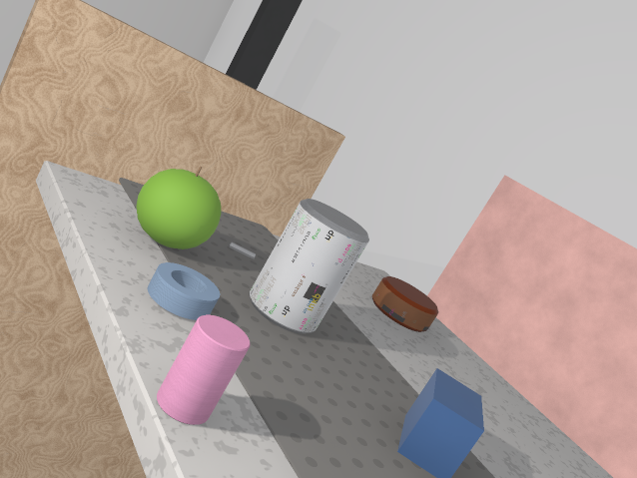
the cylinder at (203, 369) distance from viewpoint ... 354 mm
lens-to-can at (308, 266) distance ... 543 mm
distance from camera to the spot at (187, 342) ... 362 mm
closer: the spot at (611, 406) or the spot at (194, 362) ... the spot at (194, 362)
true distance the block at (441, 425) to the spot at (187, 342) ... 208 mm
